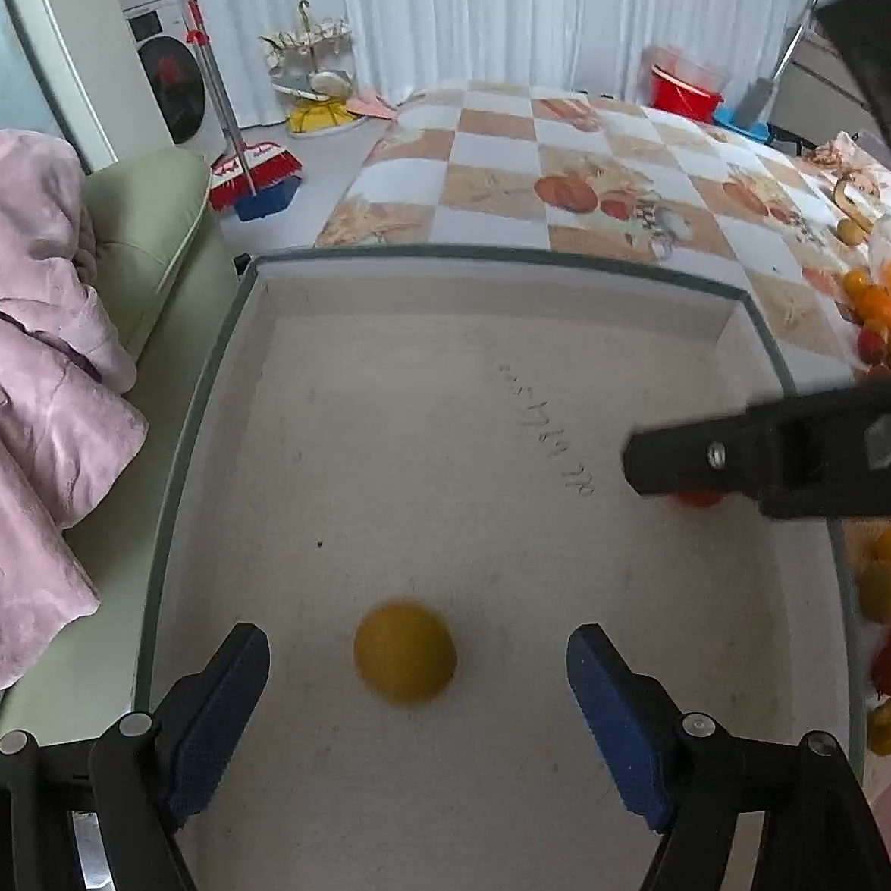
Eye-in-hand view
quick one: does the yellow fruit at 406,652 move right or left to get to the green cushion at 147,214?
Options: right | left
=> left
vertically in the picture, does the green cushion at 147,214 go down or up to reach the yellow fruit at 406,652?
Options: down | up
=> down
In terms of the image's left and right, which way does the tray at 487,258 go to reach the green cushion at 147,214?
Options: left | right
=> left
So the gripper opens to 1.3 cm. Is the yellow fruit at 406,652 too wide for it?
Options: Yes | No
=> Yes
